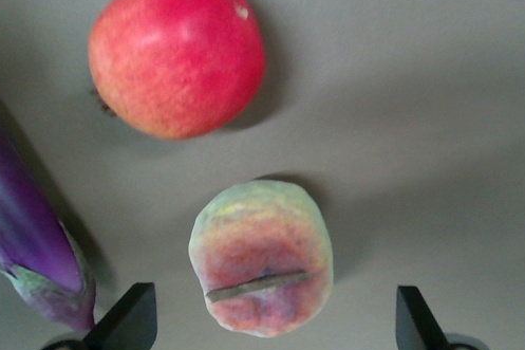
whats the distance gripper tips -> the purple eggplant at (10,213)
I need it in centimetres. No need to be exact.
Measured from the fingertips, the purple eggplant at (10,213) is 16 centimetres away.
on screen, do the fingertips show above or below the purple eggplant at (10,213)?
The fingertips appear below the purple eggplant at (10,213) in the picture.
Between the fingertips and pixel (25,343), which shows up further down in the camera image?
Pixel (25,343) is further down in the camera image.
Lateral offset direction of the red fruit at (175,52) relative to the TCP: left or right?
To grasp the red fruit at (175,52), the jaws have to slide left.
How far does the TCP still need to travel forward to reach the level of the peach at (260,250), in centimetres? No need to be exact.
Along the tool axis, the peach at (260,250) sits beyond the tool tip by 2 centimetres.
